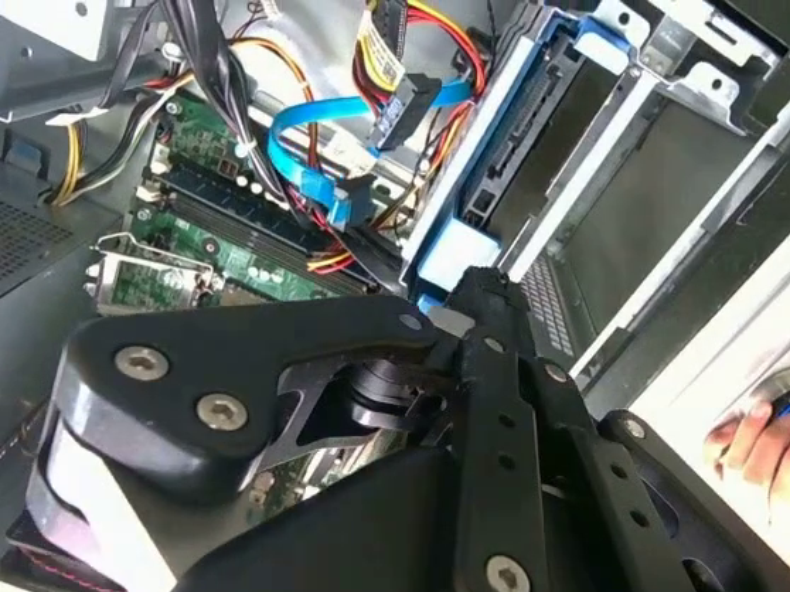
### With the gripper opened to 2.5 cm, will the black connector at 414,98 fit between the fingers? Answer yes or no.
Yes.

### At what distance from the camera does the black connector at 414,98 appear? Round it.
About 16 cm.

